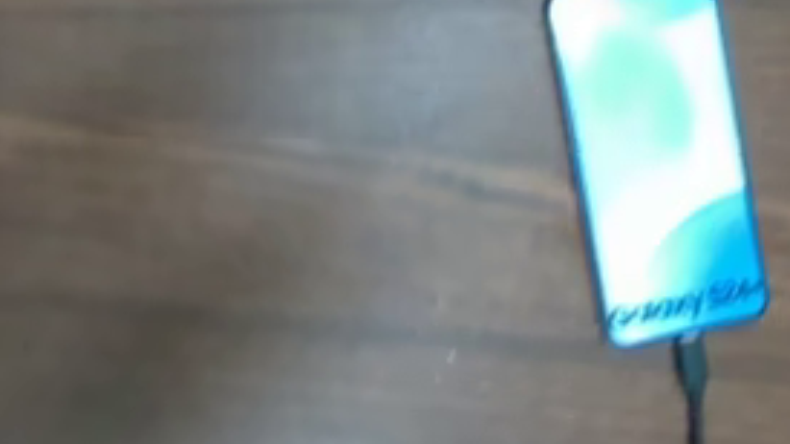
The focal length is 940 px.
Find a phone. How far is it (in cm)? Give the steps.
Location: (635, 21)
Edge pixels: (573, 169), (741, 140)
Span in the image = sqrt((741 - 573)^2 + (169 - 140)^2) = 170 px
Real span ≈ 7.6 cm
Depth = focal length * real span / span in the image = 940 * 7.6 / 170 = 42.0 cm
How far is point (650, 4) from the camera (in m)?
0.41
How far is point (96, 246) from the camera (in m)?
0.38
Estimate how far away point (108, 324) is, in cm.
38.5
